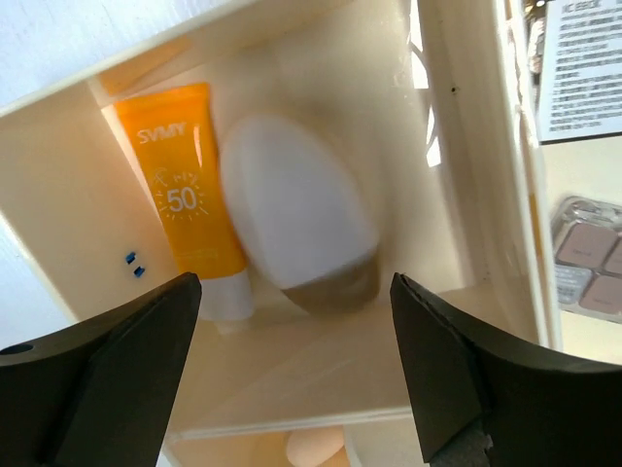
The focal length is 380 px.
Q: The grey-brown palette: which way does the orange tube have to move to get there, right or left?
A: right
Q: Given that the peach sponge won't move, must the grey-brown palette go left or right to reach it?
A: left
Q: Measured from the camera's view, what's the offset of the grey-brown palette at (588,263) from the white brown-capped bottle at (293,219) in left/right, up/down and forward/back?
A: right 13.4 centimetres; down 2.1 centimetres; back 2.4 centimetres
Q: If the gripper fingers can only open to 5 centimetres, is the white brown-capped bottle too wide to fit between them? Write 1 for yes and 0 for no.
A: 1
